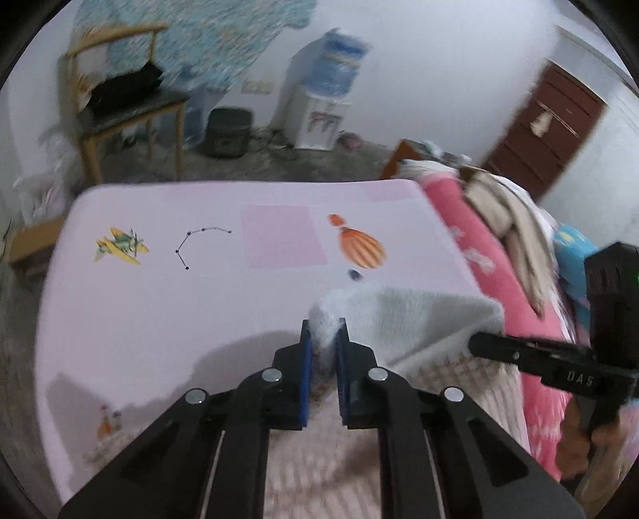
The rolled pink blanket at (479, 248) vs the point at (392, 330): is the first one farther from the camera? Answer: yes
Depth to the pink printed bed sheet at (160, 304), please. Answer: ~0.195 metres
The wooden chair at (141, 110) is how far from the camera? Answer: ~0.491 metres
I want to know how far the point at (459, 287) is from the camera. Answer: ~0.317 metres
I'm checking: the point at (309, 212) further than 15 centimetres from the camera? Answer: yes
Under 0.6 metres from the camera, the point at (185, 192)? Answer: yes
